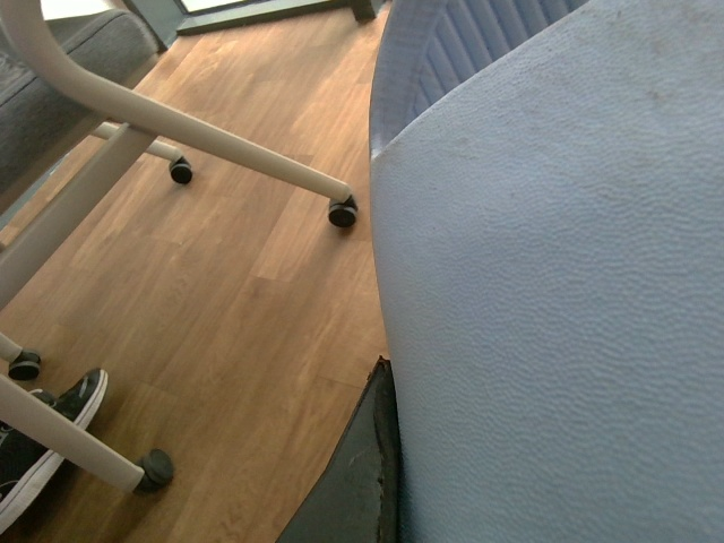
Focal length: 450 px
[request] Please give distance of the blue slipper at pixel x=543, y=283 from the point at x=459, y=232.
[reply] They're about 1.3 cm apart.
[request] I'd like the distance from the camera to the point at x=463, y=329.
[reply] Around 6.5 cm.
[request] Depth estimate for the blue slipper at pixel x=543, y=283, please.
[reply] I'd say 5.9 cm.
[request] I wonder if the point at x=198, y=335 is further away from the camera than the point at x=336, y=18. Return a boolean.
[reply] False
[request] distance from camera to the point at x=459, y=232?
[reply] It's about 6.5 cm away.
